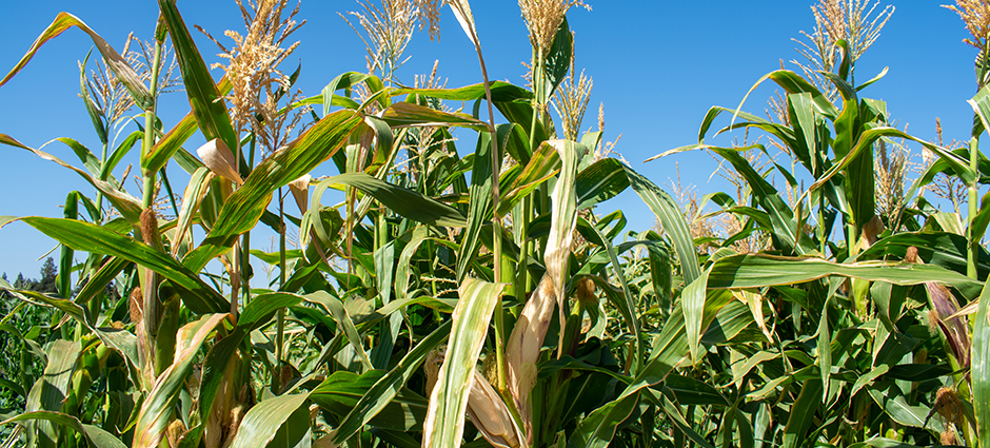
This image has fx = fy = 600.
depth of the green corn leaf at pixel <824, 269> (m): 0.90
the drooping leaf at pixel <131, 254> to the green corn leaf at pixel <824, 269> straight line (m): 1.07
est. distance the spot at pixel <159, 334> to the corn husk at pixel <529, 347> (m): 0.65
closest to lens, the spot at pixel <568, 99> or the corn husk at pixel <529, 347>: corn husk at pixel <529, 347>
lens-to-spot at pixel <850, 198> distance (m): 1.35
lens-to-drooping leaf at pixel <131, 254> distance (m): 0.96
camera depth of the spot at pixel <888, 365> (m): 1.19
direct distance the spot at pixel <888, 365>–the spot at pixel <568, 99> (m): 0.86
